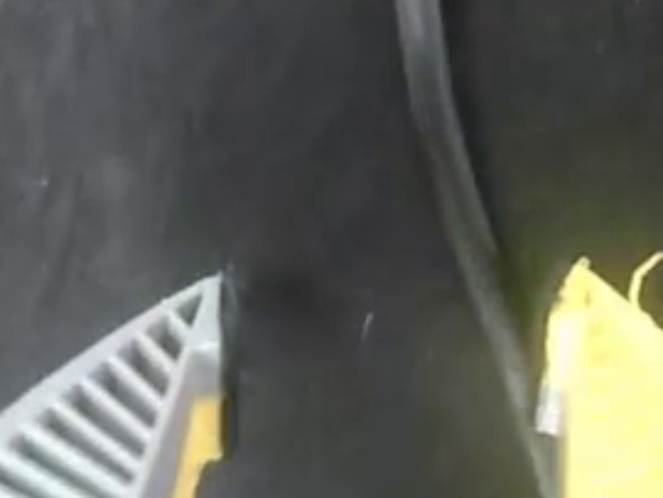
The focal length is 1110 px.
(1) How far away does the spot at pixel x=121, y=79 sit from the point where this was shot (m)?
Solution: ~0.130 m
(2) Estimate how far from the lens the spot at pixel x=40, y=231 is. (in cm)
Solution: ~13.4 cm
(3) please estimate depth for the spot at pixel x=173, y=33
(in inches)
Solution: ~5.1 in
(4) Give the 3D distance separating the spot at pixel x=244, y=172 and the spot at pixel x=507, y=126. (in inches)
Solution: ~1.3 in
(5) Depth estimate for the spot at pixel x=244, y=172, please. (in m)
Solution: ~0.134 m
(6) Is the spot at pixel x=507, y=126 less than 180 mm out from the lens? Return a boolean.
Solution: True
